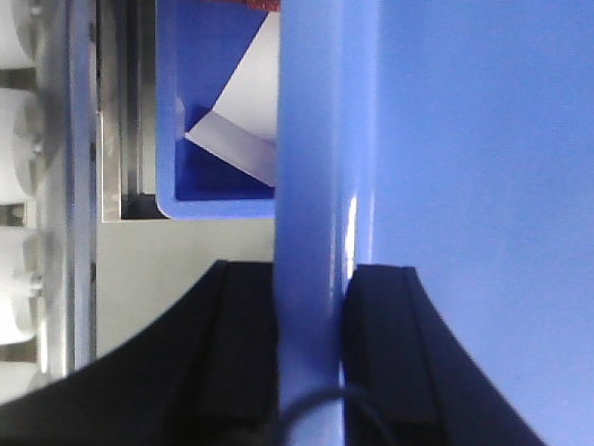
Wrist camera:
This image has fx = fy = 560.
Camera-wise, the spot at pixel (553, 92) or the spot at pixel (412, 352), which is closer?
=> the spot at pixel (412, 352)
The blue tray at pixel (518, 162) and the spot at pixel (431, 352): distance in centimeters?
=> 10.7 centimeters
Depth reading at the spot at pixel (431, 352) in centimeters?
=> 8.4 centimeters
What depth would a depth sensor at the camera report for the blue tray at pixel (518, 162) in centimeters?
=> 17.2 centimeters
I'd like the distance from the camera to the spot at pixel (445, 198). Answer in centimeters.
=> 17.3 centimeters
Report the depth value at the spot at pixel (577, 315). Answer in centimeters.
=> 17.6 centimeters
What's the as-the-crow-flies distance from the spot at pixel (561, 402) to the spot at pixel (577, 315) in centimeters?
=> 2.7 centimeters
